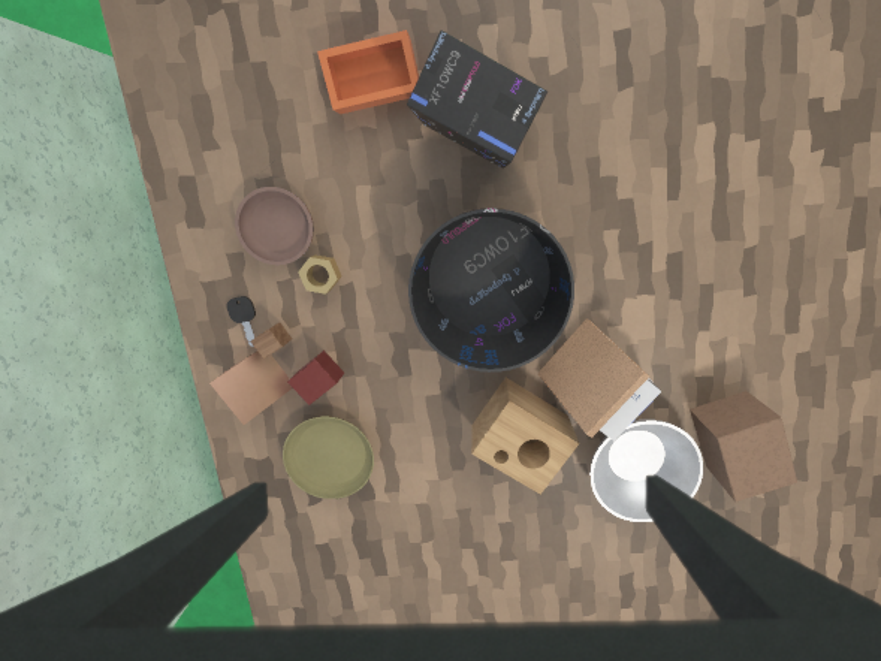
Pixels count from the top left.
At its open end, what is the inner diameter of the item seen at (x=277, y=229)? 0.064 m
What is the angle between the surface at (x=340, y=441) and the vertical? 90°
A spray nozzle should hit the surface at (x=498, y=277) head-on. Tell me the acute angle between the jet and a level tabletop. 90°
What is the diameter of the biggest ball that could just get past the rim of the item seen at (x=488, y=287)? 0.132 m
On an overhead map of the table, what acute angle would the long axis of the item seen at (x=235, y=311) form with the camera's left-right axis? 77°
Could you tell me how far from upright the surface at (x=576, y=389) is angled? 31°
